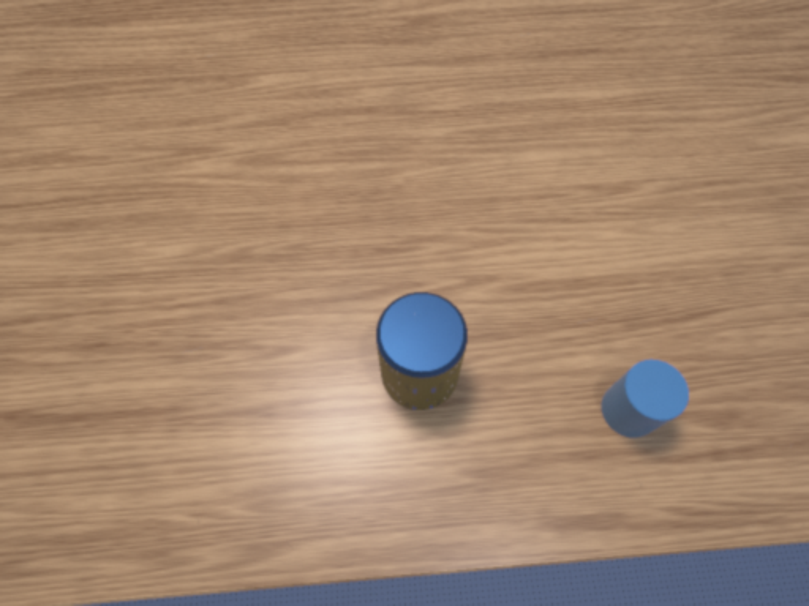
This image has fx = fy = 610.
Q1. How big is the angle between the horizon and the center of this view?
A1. 66 deg

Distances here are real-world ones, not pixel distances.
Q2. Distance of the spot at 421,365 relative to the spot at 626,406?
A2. 182 mm

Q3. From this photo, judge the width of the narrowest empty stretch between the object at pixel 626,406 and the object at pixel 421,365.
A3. 136 mm

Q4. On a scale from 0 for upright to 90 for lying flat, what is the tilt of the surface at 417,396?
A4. 0 deg

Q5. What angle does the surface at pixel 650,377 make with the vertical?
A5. 90 deg

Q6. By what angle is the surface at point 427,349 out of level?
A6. 0 deg

